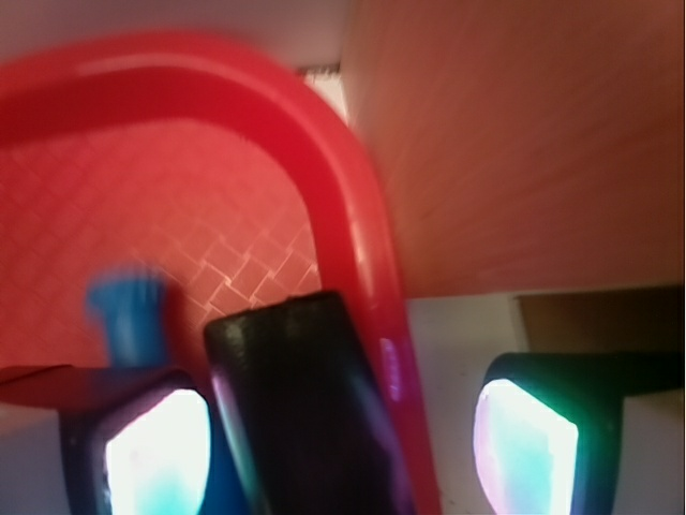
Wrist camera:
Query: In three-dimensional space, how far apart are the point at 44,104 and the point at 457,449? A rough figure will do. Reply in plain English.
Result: Close to 6 inches.
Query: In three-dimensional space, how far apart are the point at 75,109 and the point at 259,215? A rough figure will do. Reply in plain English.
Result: Close to 2 inches.
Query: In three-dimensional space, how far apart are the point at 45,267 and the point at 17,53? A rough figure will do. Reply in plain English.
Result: Close to 2 inches.
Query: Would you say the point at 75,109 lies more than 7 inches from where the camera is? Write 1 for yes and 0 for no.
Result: 0
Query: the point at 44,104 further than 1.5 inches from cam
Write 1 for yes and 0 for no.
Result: 1
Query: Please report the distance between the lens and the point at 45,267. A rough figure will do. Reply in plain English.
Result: Estimated at 3 inches.
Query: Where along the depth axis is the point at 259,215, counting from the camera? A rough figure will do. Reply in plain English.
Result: Estimated at 4 inches.
